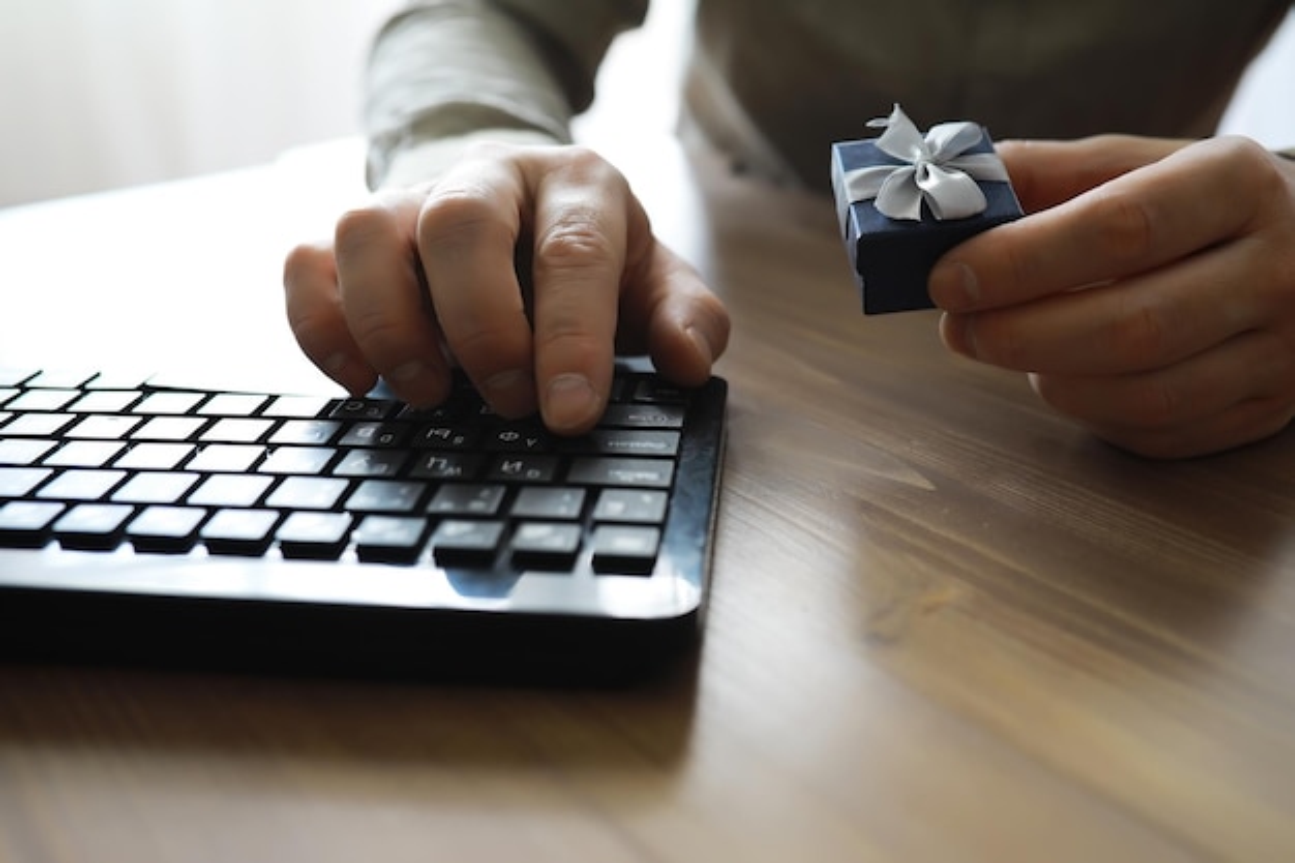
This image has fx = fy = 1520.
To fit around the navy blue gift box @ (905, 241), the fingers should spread 4.5 cm.
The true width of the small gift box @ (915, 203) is 5.6 cm.
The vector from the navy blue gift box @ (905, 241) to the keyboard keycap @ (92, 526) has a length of 20.6 cm.
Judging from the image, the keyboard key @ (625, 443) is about 2.8 cm long.
